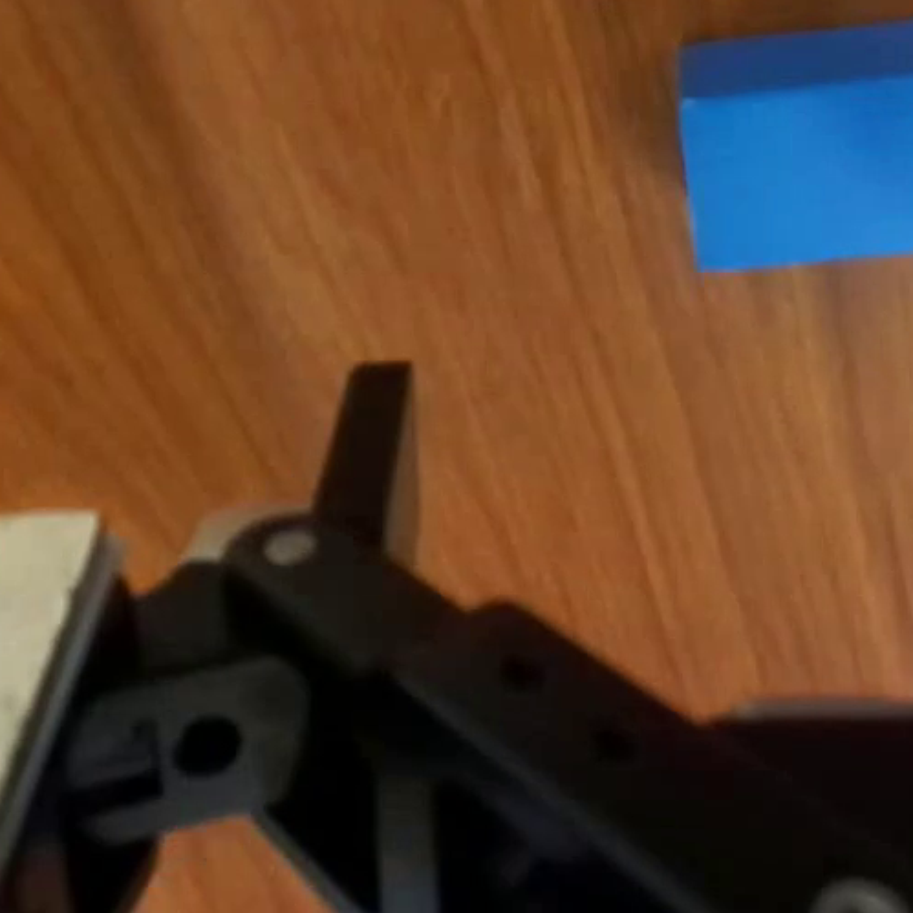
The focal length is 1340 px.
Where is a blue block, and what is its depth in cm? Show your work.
Pixel: (879, 136)
Endpoints: (879, 23), (901, 253)
Span in the image = sqrt((901 - 879)^2 + (253 - 23)^2) = 231 px
Physical span ≈ 3.7 cm
Depth = focal length * physical span / span in the image = 1340 * 3.7 / 231 = 21.5 cm
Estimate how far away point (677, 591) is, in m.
0.275
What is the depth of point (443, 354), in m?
0.255
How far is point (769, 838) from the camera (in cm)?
7.3
